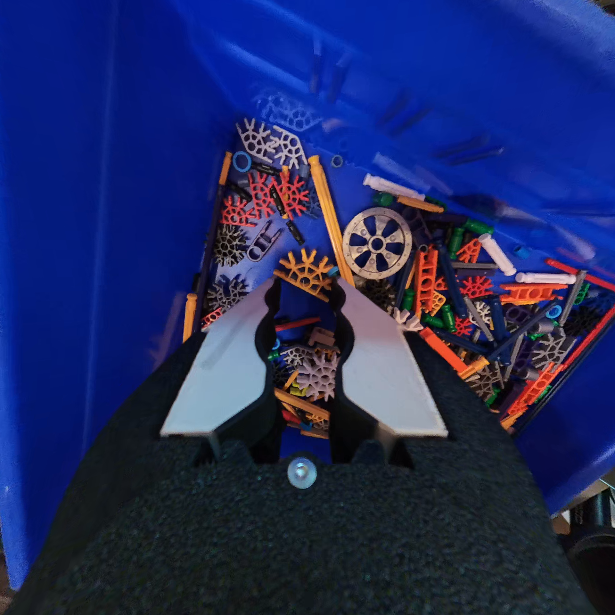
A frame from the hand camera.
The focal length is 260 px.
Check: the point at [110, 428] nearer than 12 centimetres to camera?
Yes

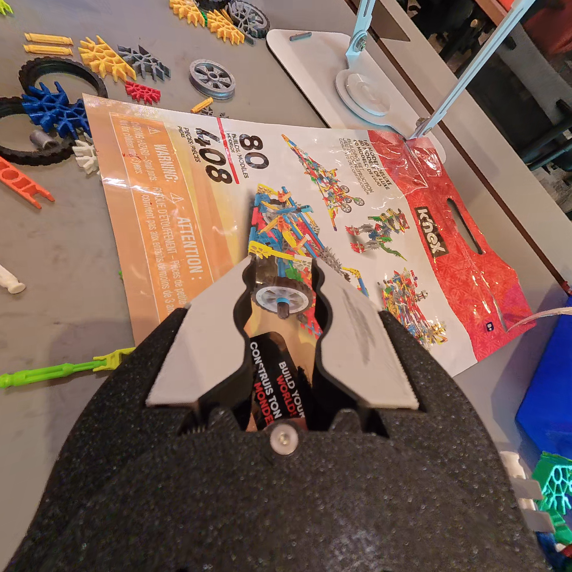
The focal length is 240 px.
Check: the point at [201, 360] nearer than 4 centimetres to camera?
No

